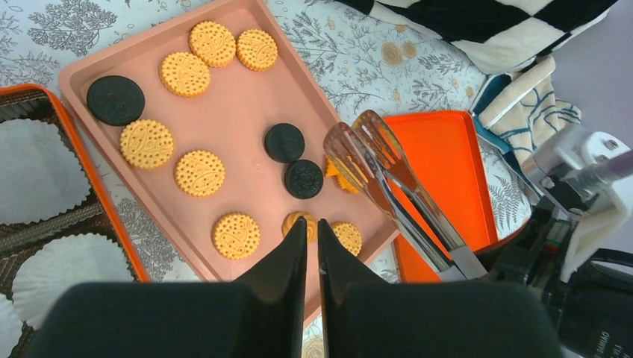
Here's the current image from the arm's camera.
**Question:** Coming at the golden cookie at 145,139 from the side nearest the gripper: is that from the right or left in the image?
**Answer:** Right.

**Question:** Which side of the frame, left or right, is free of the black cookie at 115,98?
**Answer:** Right.

